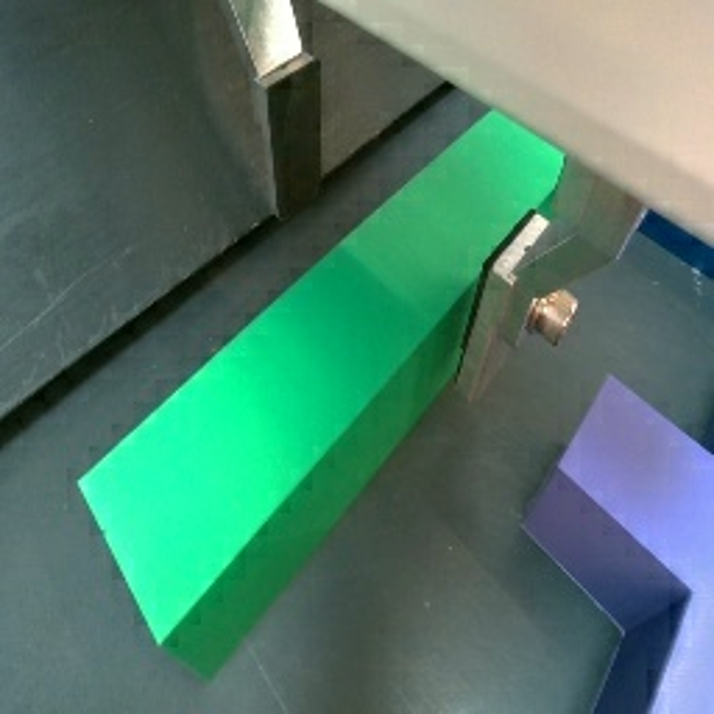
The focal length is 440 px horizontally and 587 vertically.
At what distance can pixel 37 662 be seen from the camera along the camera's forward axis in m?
0.12

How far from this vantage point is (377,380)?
11.3 cm

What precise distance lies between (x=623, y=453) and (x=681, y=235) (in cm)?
11.8

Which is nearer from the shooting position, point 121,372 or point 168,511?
point 168,511

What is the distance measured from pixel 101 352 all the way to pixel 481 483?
14.0cm

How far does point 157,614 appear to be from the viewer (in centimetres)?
8.6

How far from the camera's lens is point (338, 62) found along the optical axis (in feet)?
0.66

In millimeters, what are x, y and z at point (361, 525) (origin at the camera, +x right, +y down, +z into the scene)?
(4, 38, 132)

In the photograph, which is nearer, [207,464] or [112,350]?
[207,464]

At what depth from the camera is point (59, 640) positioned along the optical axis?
11.7 centimetres

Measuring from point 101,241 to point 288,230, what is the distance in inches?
2.92

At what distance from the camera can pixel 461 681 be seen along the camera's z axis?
113mm

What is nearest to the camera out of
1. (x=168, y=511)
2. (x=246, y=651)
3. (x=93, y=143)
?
(x=168, y=511)

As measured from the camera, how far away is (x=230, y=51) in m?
0.17

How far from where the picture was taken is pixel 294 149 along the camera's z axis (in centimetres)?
13.9

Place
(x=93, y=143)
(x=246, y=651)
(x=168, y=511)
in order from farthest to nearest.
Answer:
(x=93, y=143)
(x=246, y=651)
(x=168, y=511)

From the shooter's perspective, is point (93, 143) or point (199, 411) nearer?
point (199, 411)

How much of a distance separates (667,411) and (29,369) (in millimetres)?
217

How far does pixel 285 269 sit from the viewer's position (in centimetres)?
18.2

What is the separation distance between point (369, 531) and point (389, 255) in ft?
0.21

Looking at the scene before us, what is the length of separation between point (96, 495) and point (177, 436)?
1.9 centimetres

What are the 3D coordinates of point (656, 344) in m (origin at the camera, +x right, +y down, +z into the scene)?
(0.118, -0.004, 0.165)

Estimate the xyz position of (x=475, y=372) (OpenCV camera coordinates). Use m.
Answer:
(0.038, 0.003, 0.132)
